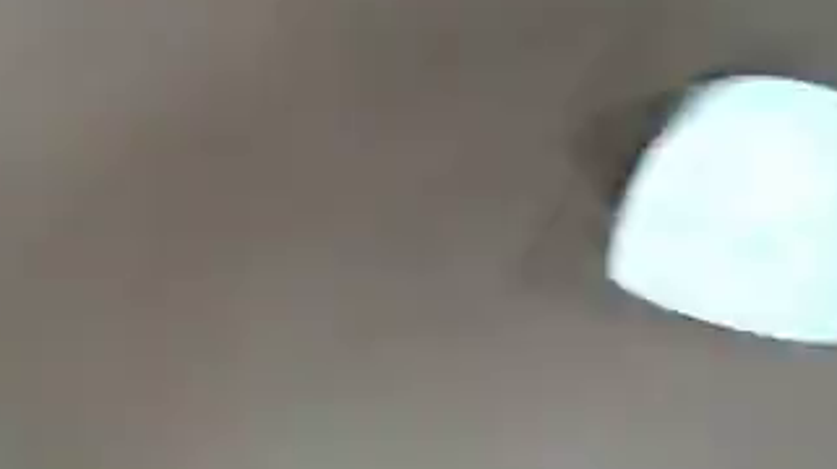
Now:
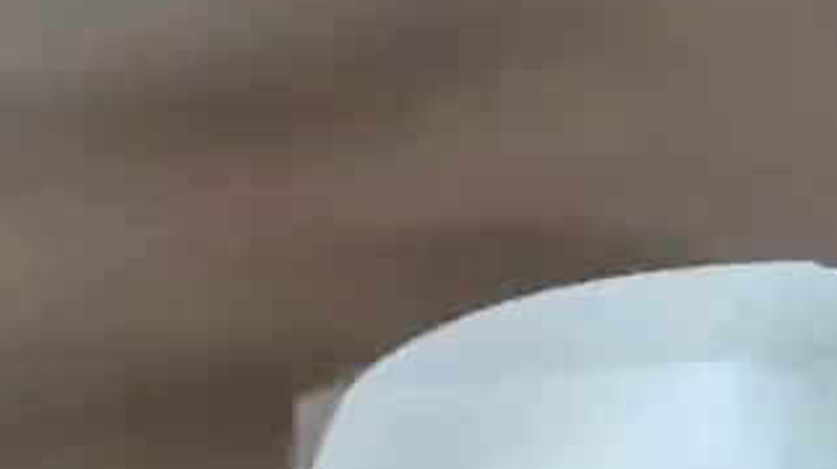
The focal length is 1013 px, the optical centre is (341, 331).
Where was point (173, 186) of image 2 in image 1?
out of view
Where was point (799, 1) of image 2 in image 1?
out of view
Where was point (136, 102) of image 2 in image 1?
out of view
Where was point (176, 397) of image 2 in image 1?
out of view
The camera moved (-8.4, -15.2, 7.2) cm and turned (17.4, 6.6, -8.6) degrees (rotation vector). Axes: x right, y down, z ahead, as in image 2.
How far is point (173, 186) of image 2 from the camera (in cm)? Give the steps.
Same point in image 1: out of view, so can't triangulate
Depth ≈ 27.5 cm
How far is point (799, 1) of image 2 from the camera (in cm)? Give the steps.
Same point in image 1: out of view, so can't triangulate
Depth ≈ 28.3 cm
